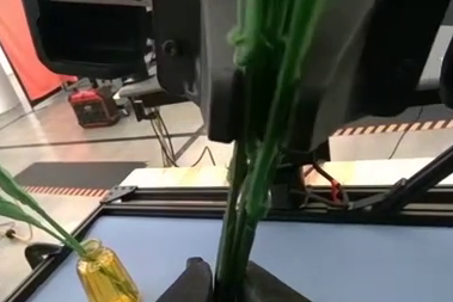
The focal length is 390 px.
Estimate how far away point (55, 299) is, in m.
0.59
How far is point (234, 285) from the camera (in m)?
0.09
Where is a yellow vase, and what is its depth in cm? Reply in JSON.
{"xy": [110, 288], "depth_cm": 50.2}
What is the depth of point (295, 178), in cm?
58.1
